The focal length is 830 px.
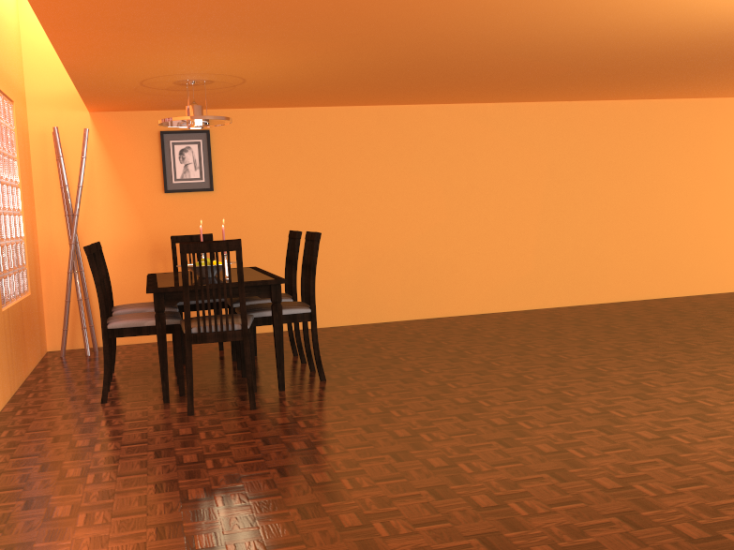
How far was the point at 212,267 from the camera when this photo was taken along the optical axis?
380 cm

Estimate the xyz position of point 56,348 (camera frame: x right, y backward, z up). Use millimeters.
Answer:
(-2264, -6032, -534)

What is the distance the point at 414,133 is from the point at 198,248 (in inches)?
128

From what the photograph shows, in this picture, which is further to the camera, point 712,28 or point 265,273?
point 265,273

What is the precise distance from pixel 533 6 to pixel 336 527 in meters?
2.30

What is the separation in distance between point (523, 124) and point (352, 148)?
4.79ft

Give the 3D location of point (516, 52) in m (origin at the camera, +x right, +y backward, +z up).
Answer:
(0.82, -4.54, 1.21)

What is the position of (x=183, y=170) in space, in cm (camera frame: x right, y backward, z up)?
(-137, -617, 78)

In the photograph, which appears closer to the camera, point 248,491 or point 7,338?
point 248,491

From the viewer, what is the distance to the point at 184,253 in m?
3.75

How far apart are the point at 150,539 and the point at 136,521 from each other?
0.17 meters

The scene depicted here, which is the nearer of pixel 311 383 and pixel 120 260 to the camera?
pixel 311 383

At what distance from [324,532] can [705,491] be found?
45.6 inches

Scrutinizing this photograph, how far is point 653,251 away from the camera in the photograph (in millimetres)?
7235

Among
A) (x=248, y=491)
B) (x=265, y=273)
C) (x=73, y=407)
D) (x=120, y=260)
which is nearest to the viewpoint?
(x=248, y=491)

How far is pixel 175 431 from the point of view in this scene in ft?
11.6

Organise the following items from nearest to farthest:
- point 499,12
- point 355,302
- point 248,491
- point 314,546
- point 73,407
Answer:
1. point 314,546
2. point 248,491
3. point 499,12
4. point 73,407
5. point 355,302

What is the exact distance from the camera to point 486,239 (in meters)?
6.83

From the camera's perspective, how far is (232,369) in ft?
16.2

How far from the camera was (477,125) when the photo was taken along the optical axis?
6752mm

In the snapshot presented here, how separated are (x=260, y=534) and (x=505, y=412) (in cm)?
154

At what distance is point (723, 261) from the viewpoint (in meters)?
7.42

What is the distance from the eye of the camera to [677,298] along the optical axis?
23.7 ft
